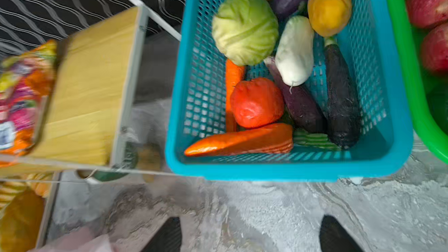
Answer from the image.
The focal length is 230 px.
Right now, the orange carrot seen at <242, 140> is 190 mm from the gripper tips.
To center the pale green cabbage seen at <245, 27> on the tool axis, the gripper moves 2 mm left and 33 mm up.
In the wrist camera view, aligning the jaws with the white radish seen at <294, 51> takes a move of 60 mm right and 11 mm up.
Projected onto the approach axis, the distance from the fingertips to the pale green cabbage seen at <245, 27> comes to 248 mm.
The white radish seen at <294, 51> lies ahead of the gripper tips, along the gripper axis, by 220 mm.
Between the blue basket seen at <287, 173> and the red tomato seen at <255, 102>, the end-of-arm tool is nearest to the blue basket.
